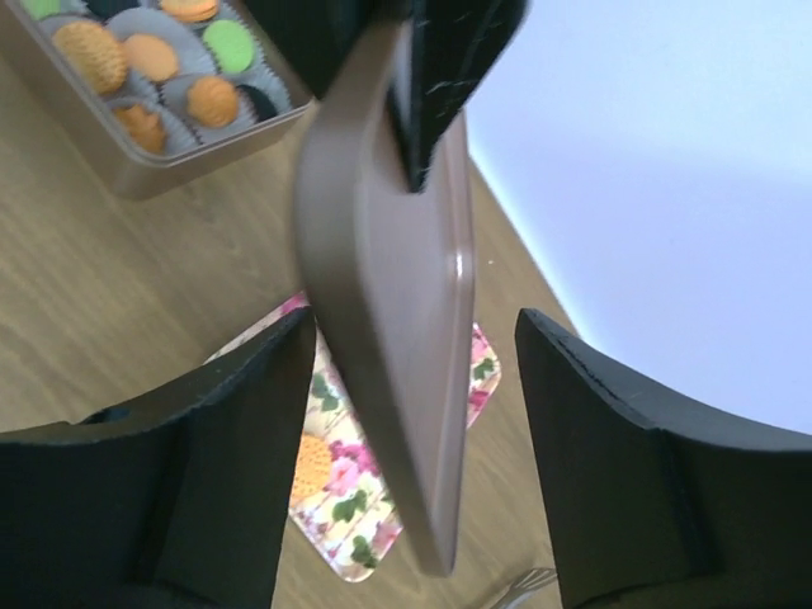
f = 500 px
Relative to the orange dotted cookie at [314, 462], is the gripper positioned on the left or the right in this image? right
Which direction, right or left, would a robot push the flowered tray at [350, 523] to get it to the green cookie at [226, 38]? left
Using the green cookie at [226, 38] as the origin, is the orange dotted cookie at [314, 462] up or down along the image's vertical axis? down
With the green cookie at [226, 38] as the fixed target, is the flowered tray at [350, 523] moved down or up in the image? up
